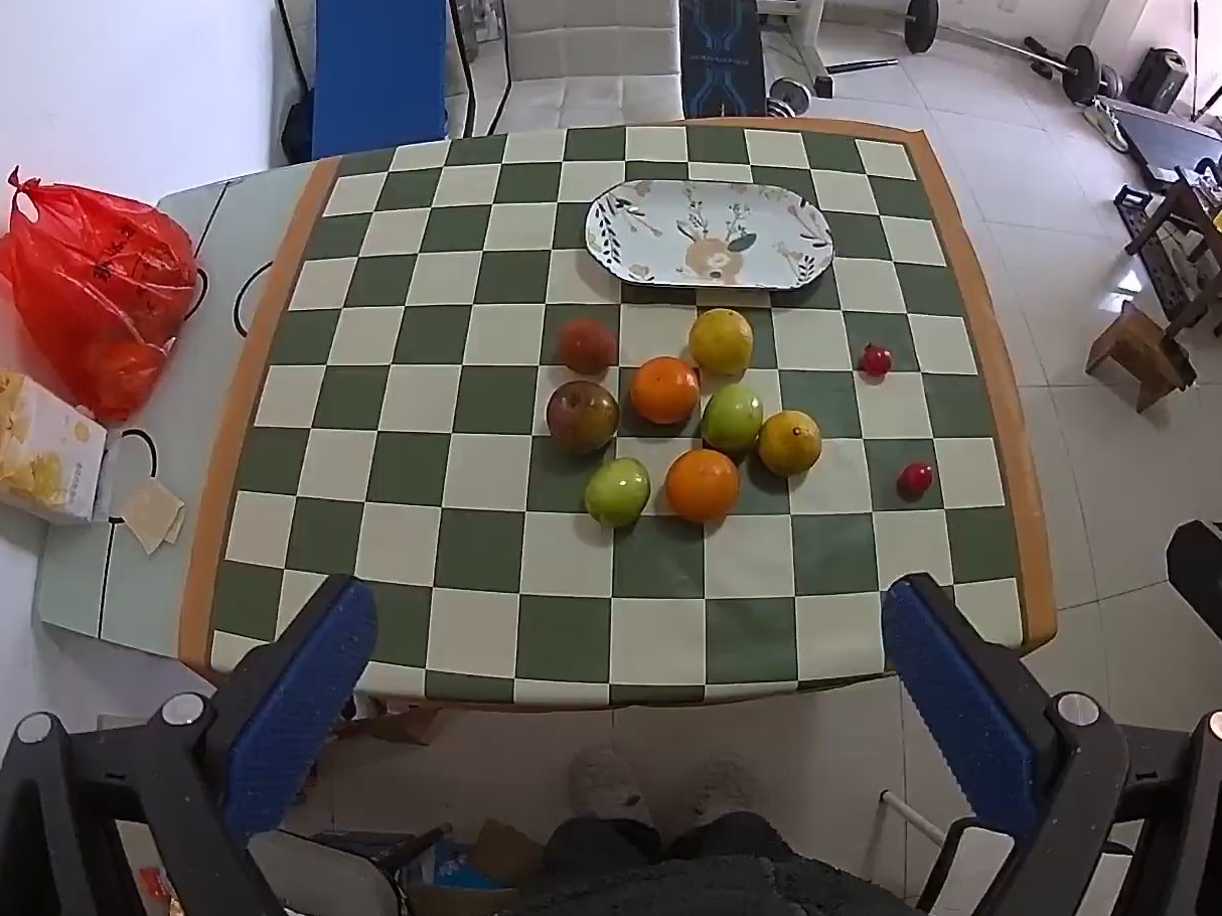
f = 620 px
Euclidean distance the dark red apple at (581, 415) to the checkered table at (442, 619) = 0.219 m
the dark red apple-the oval plate closer to camera = The dark red apple
the oval plate at (622, 238)–the reddish fruit at (586, 346) distance = 0.172 m
the dark red apple real width = 0.064 m
longest extent of the oval plate = 0.277 m
